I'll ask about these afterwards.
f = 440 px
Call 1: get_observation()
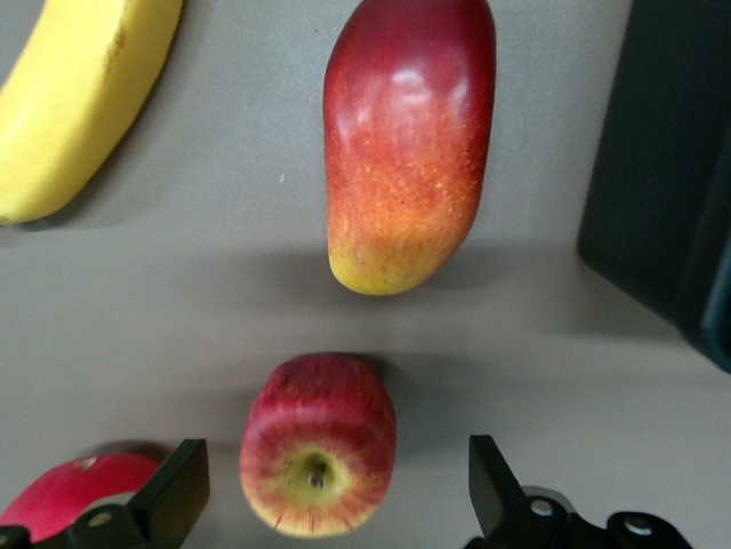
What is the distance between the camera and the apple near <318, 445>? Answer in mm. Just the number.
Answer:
171
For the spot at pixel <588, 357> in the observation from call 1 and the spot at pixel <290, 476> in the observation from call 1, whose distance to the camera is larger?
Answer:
spot at pixel <588, 357> in the observation from call 1
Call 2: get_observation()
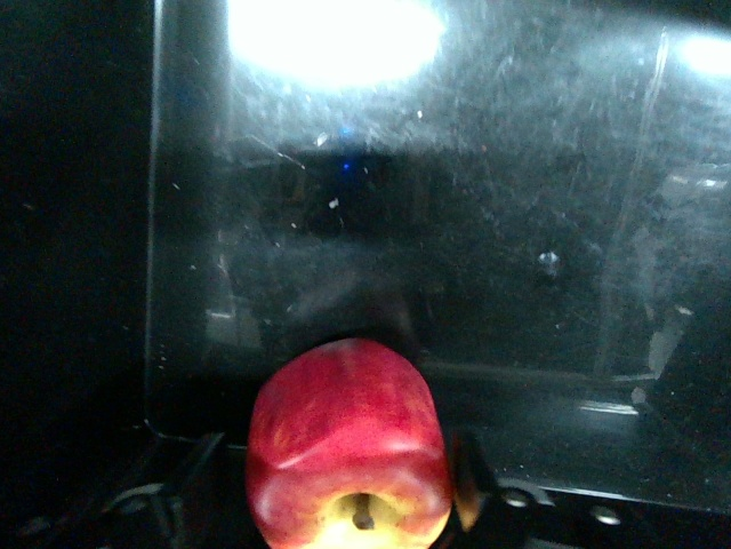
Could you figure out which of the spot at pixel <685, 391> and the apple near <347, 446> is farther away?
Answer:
spot at pixel <685, 391>
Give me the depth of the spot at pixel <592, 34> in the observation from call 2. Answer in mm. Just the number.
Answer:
148
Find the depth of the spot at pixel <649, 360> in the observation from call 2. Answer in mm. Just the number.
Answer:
192
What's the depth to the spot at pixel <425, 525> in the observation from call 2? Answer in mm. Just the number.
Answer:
130
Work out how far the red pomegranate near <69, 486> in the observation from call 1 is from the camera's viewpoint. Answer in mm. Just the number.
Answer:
197
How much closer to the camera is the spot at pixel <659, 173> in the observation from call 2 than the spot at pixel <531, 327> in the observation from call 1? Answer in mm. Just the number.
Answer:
57
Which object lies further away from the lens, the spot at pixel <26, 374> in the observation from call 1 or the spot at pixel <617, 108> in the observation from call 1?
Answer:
spot at pixel <26, 374> in the observation from call 1
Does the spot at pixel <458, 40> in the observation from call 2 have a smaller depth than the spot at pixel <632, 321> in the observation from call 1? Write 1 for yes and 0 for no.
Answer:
1
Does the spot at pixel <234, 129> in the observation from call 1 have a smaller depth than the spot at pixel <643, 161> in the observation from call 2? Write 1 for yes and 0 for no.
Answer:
0
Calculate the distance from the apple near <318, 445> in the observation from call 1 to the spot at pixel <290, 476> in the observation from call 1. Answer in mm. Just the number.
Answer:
18
